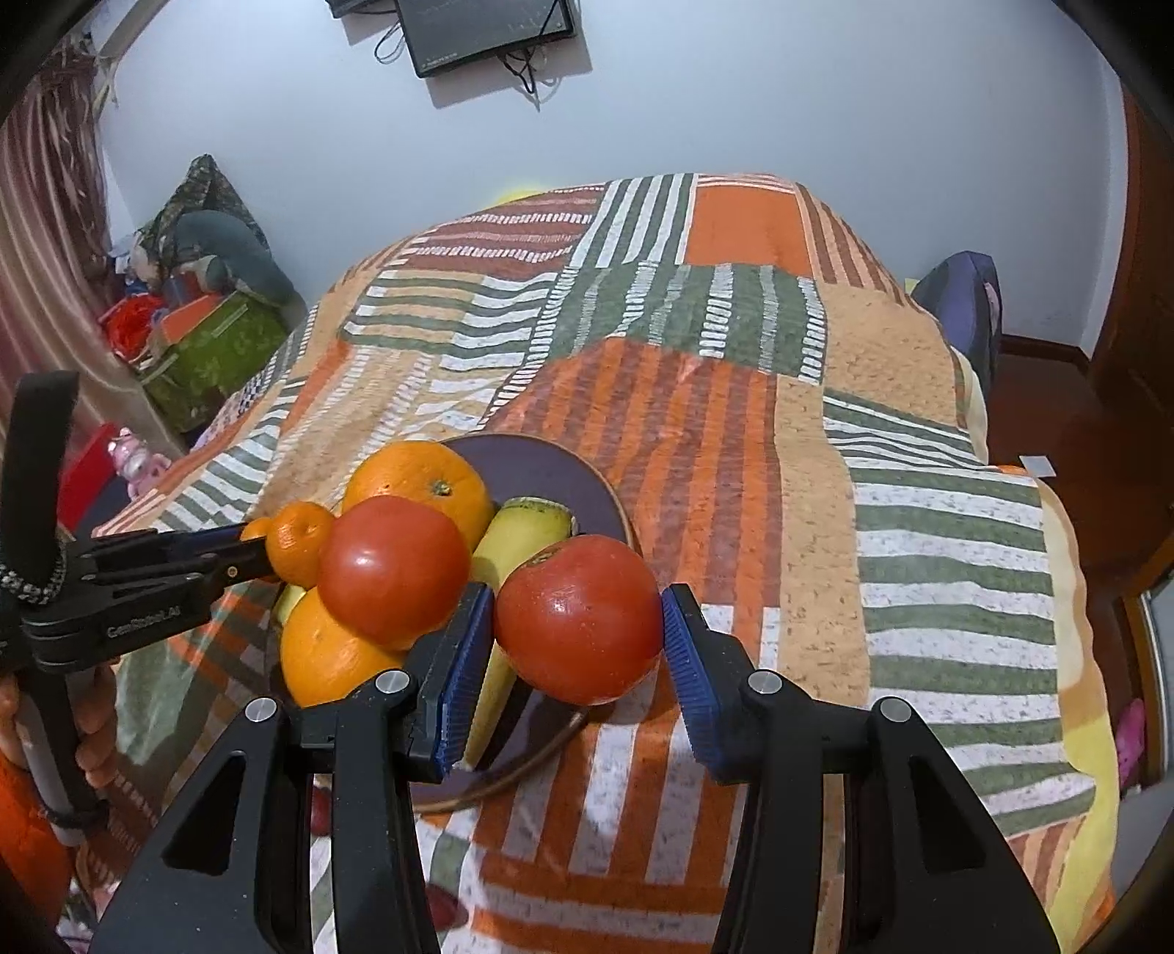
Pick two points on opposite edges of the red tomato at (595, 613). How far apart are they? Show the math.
Real size ≈ 4.3 cm
Opposite edges: (513, 665), (654, 577)
Apparent size = √((654 − 513)² + (665 − 577)²) = 166 px
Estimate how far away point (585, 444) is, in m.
0.262
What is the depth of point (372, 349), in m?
0.358
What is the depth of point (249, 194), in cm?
96.8
